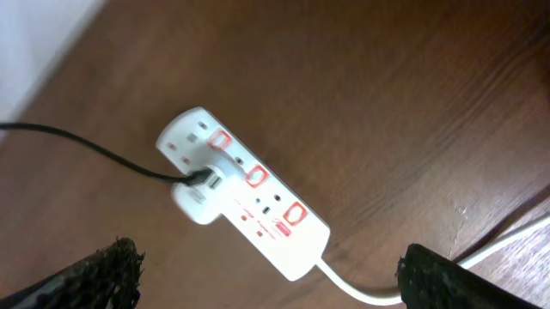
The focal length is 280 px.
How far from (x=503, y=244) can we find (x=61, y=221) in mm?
499

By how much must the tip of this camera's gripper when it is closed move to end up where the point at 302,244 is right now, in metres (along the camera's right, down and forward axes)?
(0.030, 0.055, 0.180)

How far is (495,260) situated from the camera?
0.889ft

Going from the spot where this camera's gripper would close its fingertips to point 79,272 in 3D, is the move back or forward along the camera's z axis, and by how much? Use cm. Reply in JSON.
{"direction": "back", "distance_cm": 2.6}

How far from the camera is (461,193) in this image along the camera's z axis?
27.6 centimetres

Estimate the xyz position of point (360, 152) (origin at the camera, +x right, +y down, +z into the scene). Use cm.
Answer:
(9.3, -0.1, 29.4)

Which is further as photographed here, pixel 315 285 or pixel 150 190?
pixel 150 190

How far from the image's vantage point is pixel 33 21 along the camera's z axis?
30.2 cm

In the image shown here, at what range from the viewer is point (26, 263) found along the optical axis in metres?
0.360

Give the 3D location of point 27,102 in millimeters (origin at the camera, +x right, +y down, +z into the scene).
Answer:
(-321, -67, 362)

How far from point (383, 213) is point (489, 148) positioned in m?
0.121

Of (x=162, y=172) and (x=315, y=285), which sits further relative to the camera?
(x=162, y=172)

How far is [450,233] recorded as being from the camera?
277 millimetres

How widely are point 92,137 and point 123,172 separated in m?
0.062

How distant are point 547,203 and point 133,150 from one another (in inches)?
17.32

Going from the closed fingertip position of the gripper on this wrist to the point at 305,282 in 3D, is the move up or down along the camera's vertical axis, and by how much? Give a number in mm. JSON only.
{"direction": "down", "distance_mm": 105}

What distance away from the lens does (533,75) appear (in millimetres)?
268

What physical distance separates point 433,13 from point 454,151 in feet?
0.472

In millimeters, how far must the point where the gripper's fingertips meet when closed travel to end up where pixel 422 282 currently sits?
47

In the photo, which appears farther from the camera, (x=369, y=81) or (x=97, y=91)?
(x=97, y=91)

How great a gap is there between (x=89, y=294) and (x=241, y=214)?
216 mm

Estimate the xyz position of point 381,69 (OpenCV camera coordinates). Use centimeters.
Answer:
(11.5, -8.9, 29.2)

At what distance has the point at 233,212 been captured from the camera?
0.287 m

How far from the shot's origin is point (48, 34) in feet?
1.062

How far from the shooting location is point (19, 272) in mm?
361
